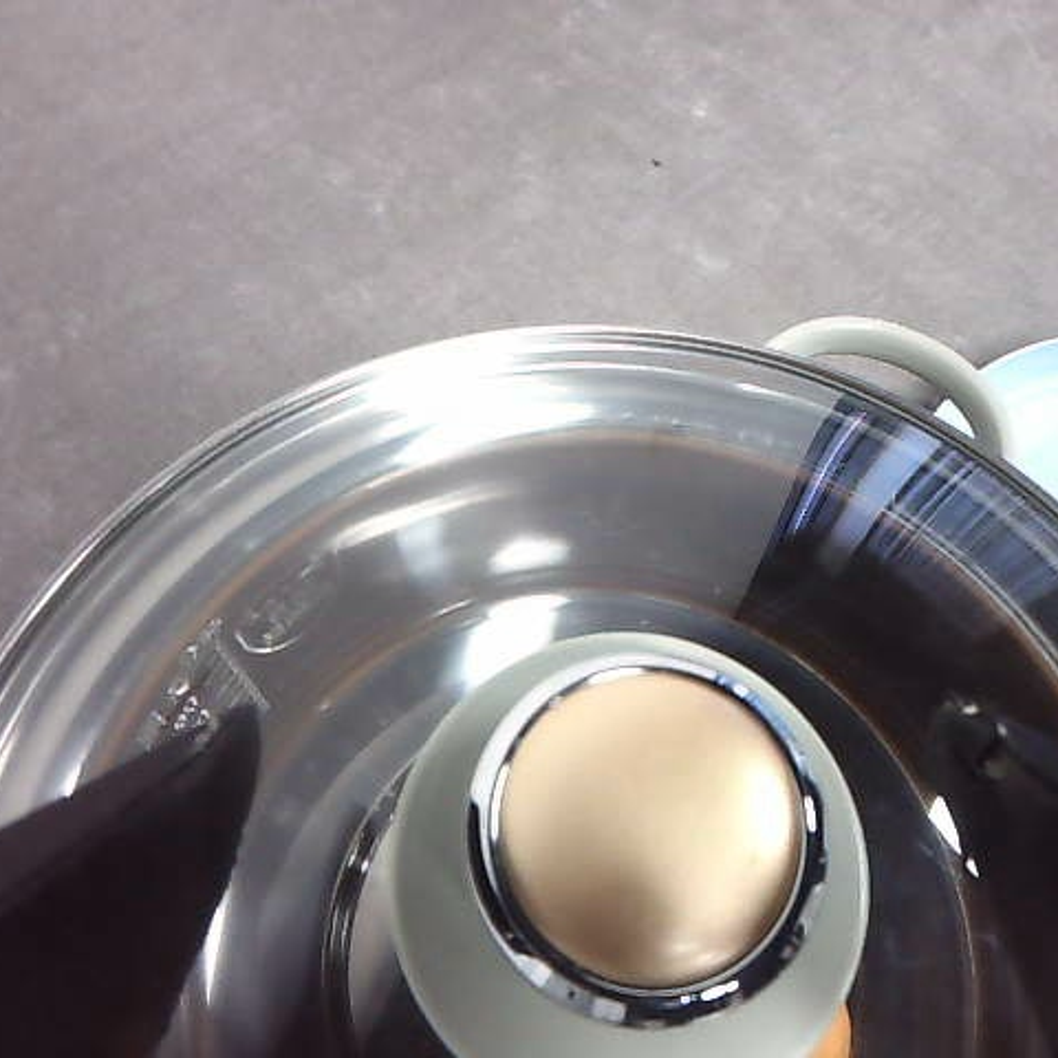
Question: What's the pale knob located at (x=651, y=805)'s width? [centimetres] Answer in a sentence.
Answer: The width across the pale knob located at (x=651, y=805) works out to 3.9 centimetres.

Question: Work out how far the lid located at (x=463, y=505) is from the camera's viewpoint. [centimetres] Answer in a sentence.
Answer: The camera sees the lid located at (x=463, y=505) at a depth of 23.2 centimetres.

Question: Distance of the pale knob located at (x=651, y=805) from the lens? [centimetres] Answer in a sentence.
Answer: The pale knob located at (x=651, y=805) lies at roughly 13.0 centimetres from the camera.

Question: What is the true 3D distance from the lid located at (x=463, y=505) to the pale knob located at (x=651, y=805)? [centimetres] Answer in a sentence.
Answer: The distance from the lid located at (x=463, y=505) to the pale knob located at (x=651, y=805) is 11.7 centimetres.

